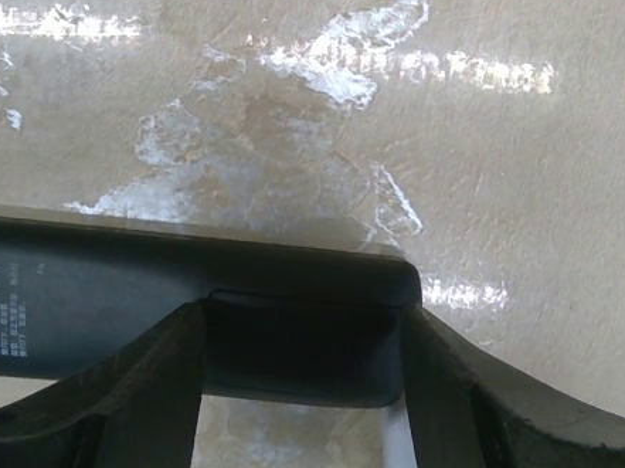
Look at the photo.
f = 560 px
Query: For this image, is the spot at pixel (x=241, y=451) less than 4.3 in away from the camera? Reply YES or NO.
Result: NO
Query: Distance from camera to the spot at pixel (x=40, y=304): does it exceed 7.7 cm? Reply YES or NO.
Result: YES
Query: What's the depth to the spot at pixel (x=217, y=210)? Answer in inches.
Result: Roughly 6.5 in.
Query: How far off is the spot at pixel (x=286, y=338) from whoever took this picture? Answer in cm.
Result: It's about 15.5 cm away.
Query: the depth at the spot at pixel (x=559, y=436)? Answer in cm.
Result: The depth is 6.6 cm.
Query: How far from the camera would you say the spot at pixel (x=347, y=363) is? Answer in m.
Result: Approximately 0.157 m.
